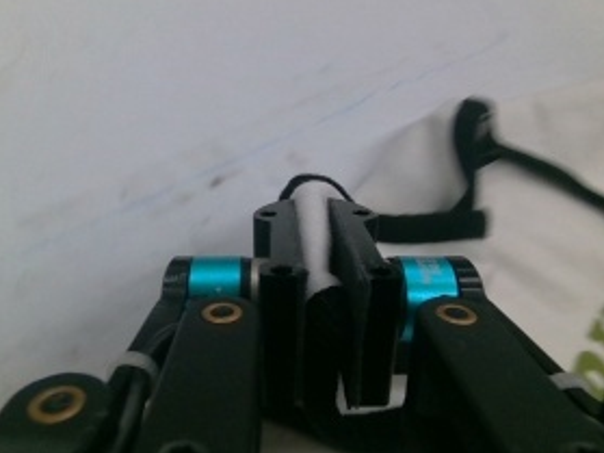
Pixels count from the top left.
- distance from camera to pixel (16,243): 0.12 metres.
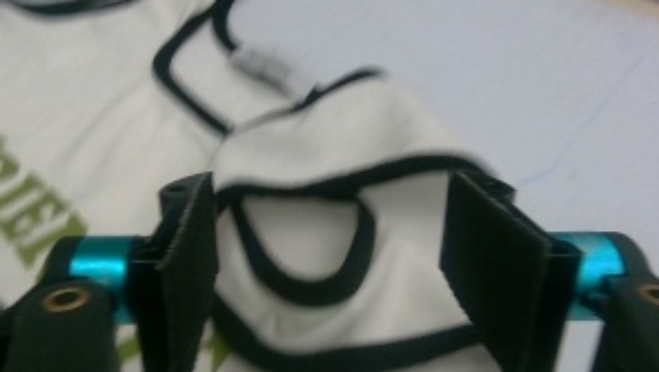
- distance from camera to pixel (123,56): 0.26 metres.
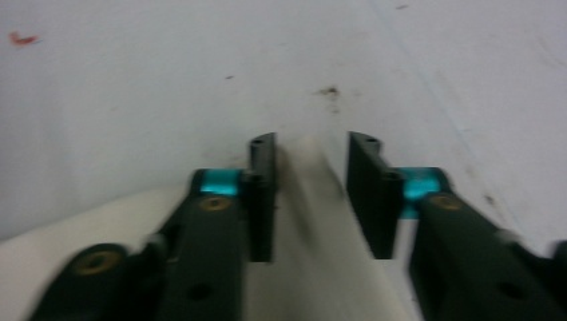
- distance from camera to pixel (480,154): 0.12 metres.
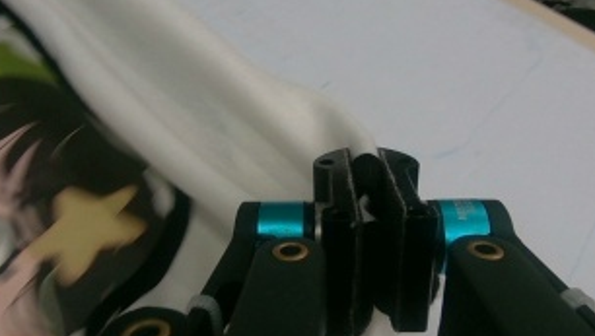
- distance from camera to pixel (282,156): 0.17 metres.
